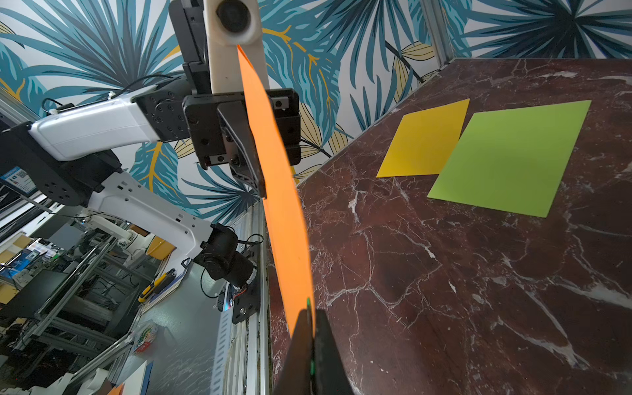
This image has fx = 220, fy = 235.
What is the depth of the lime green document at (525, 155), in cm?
33.8
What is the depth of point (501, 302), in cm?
24.8
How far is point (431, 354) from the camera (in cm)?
25.7
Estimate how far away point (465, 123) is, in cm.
44.8
